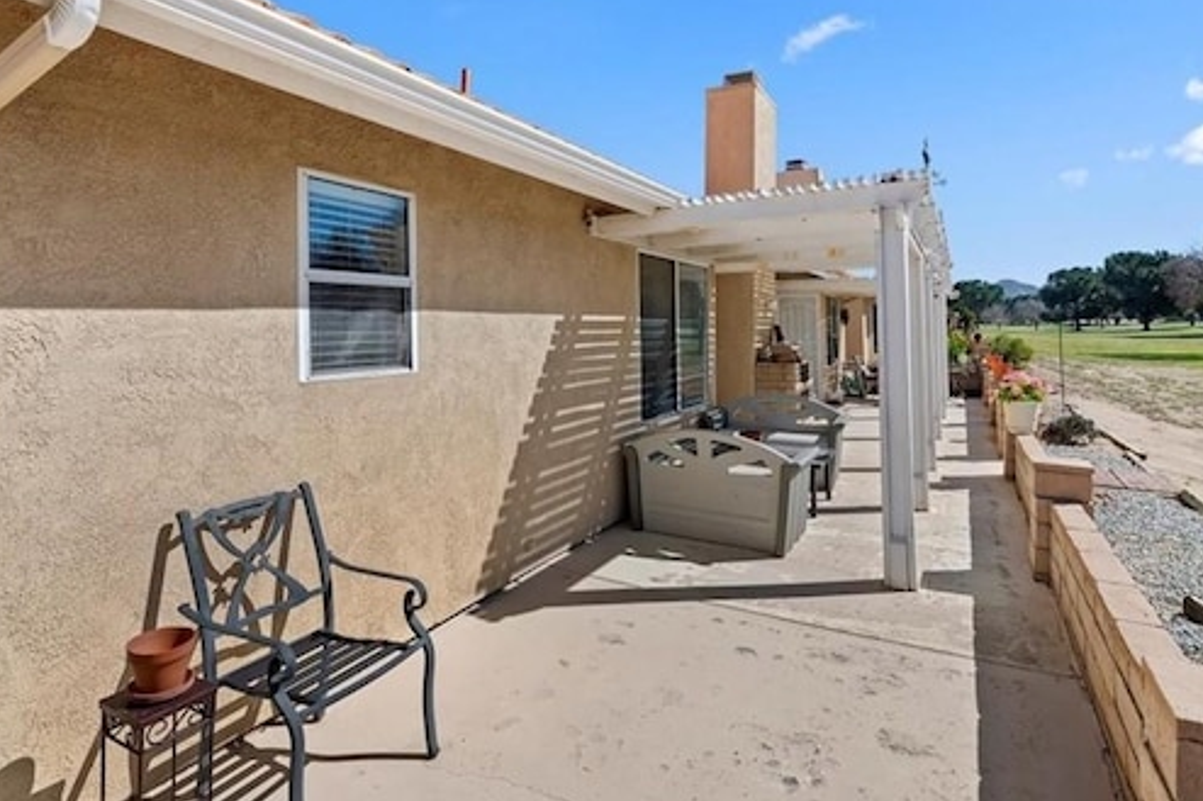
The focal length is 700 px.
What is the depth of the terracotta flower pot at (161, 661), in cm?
302.9
